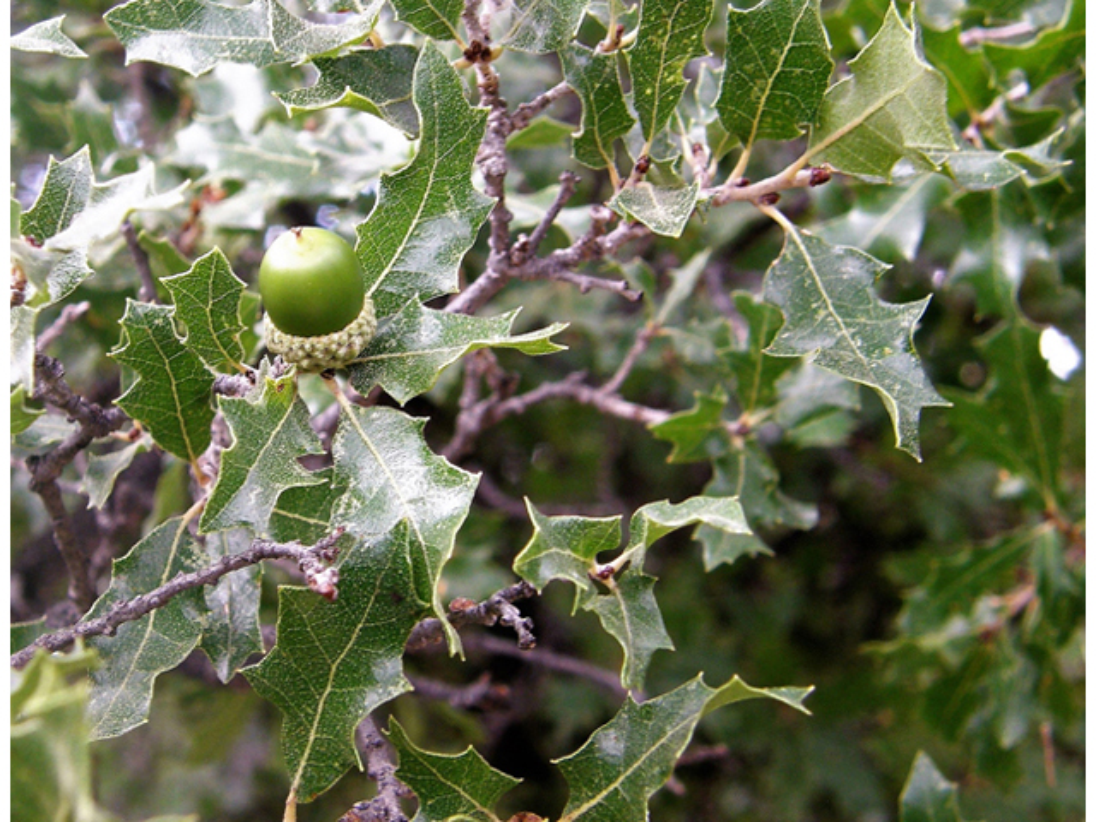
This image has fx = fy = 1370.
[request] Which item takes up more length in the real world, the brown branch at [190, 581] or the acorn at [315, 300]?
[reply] The brown branch.
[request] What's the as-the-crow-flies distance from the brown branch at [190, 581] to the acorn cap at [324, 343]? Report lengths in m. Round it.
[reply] About 0.04 m.
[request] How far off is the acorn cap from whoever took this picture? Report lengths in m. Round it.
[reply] About 0.18 m.
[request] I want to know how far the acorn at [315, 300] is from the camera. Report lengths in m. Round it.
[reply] About 0.17 m.
